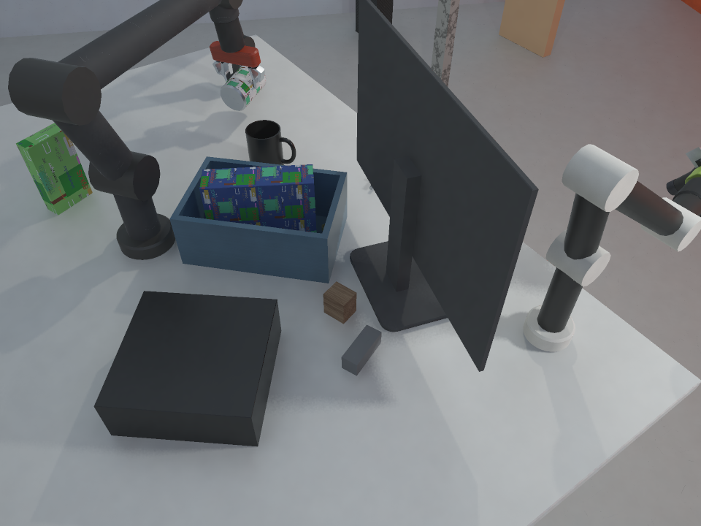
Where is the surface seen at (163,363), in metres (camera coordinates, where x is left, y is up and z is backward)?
(0.288, -0.155, -0.895)

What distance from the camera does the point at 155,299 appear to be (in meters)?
0.984

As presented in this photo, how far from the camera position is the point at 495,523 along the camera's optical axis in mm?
817

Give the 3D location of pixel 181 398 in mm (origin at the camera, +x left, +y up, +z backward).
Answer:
(248, -199, -852)

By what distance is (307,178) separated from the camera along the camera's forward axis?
1.115 m

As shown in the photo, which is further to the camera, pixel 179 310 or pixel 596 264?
pixel 179 310

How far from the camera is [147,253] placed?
3.803 feet

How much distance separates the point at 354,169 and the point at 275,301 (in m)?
0.516

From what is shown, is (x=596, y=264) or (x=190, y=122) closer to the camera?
(x=596, y=264)

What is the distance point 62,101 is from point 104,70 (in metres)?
0.122

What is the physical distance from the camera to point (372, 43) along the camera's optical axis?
0.997 meters

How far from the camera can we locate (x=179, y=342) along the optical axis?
0.922m

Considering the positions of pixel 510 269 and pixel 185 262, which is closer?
pixel 510 269

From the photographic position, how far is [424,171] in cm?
90.4

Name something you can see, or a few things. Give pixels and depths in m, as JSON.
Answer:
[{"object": "block", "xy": [339, 302], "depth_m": 1.030}]

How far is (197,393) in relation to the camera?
0.858m

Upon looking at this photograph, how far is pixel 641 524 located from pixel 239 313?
136.5cm

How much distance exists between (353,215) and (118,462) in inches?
26.33
